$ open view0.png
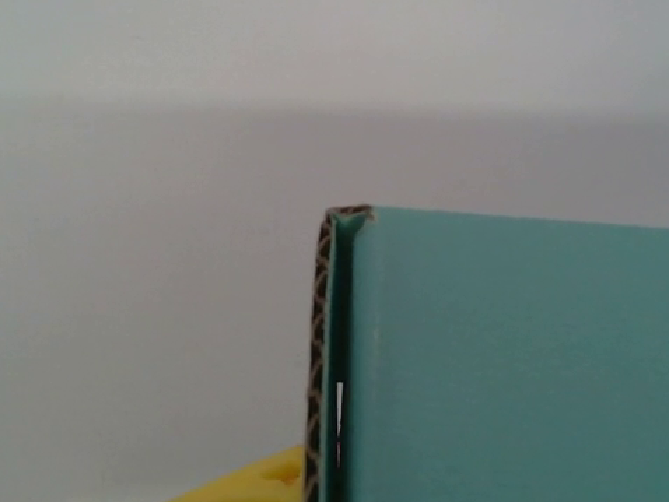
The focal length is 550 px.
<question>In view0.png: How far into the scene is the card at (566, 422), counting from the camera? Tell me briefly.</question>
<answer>Somewhere near 5.5 centimeters.</answer>
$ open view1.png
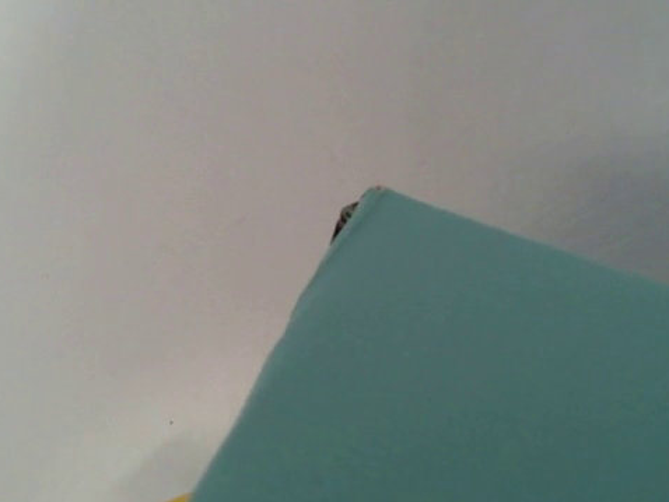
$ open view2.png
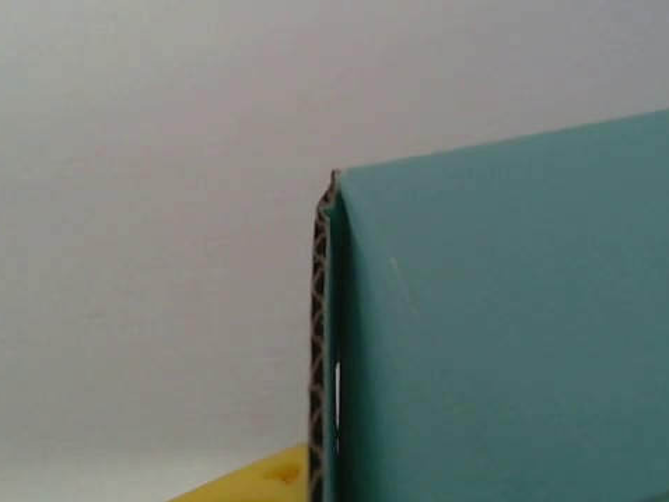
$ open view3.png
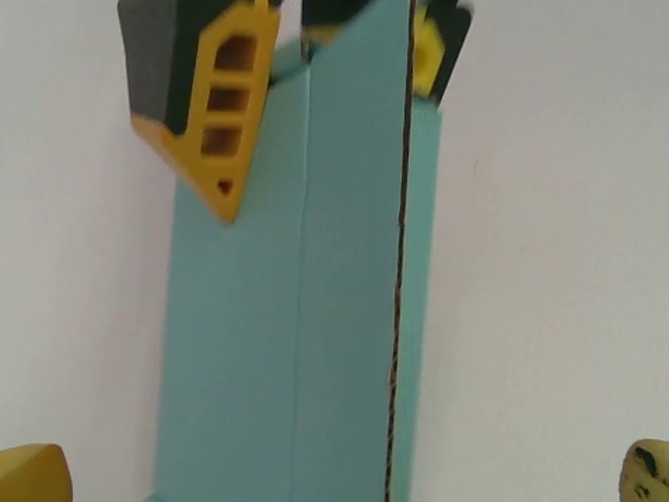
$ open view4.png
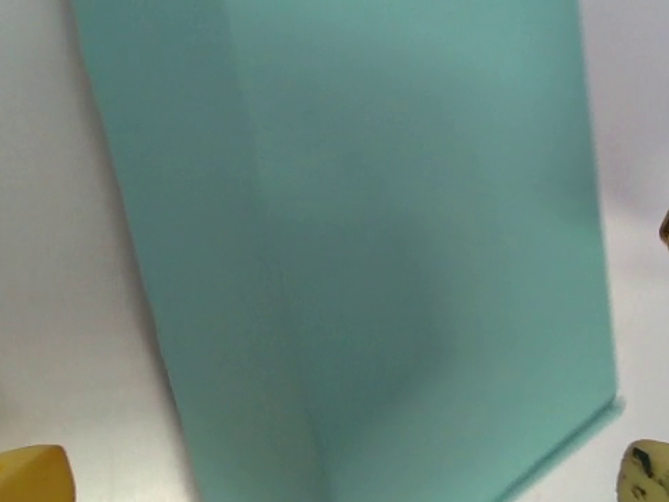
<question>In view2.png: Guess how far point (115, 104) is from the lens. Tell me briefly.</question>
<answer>Around 17.8 centimeters.</answer>
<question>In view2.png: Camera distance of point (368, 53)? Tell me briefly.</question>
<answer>Approximately 17.9 centimeters.</answer>
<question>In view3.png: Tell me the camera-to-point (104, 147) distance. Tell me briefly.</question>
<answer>38.2 centimeters from the camera.</answer>
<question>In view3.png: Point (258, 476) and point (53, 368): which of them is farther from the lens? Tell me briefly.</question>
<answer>point (53, 368)</answer>
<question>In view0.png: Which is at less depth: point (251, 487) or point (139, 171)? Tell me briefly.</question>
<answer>I'd say point (251, 487).</answer>
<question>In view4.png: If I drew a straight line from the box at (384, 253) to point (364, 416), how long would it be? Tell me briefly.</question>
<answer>Estimated: 2.9 centimeters.</answer>
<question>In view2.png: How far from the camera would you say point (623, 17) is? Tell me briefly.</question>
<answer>17.9 centimeters, roughly.</answer>
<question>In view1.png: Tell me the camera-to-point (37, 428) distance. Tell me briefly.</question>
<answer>That's 26.7 centimeters.</answer>
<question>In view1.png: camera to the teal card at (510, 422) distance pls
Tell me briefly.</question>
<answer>5.3 centimeters or so.</answer>
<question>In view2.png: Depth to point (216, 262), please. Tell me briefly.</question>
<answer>Estimated at 16.6 centimeters.</answer>
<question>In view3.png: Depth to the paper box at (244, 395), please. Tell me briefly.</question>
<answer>Maybe 14.8 centimeters.</answer>
